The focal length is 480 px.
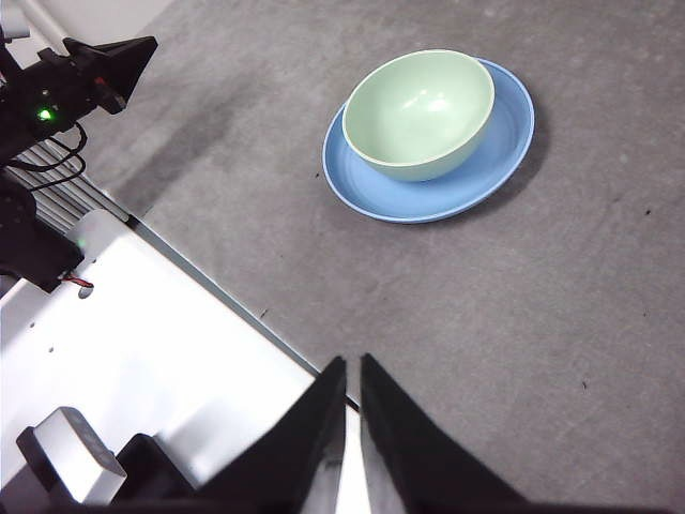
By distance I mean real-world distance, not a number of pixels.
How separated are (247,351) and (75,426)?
6.45 inches

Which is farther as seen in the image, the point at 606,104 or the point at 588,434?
the point at 606,104

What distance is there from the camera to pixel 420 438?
0.08 metres

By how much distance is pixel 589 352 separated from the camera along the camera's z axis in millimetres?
341

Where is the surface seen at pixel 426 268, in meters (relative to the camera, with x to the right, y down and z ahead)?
(0.065, 0.011, 0.412)

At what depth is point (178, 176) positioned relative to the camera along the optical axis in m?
0.57

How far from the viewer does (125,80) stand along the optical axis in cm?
48.9

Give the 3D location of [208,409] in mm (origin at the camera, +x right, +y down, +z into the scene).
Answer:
(-121, 131, 411)

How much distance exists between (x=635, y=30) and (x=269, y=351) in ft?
1.51

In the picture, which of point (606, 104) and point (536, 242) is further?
point (606, 104)

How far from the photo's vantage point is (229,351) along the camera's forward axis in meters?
0.43

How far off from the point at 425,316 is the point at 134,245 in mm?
337

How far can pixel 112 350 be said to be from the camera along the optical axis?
0.47 m

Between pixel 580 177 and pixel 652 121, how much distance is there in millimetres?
79

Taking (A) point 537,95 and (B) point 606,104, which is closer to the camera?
(B) point 606,104

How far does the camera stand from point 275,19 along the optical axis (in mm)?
669

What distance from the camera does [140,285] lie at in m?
0.50

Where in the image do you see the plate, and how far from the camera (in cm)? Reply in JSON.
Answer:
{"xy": [503, 145], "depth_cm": 43.7}

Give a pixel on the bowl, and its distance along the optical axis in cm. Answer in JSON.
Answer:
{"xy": [420, 112], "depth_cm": 47.9}
